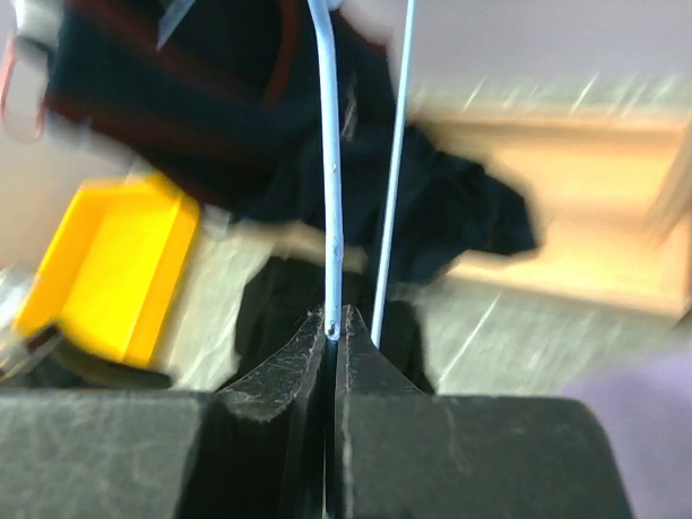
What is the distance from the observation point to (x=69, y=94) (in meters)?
0.297

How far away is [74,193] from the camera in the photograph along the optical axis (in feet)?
2.700

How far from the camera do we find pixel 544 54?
1.953 feet

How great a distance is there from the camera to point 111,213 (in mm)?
807

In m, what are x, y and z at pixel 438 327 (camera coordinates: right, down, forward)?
(0.109, 0.080, 0.524)

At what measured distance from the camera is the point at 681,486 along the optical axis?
1.261ft

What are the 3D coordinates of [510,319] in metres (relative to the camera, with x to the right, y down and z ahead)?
(0.187, 0.068, 0.500)

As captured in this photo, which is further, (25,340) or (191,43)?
(191,43)

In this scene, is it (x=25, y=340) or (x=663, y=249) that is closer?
(x=25, y=340)

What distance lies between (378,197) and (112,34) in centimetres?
26.8

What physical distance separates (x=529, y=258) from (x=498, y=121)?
0.187 metres

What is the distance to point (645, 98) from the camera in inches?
22.52

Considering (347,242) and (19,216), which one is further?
(19,216)

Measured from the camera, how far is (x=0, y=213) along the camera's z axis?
720 millimetres

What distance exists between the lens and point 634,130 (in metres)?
0.507

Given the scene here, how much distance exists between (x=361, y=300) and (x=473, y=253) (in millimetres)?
142

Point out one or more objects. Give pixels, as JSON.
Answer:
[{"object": "thin light-blue wire hanger", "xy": [332, 162]}]

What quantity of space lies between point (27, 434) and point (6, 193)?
2.888 feet
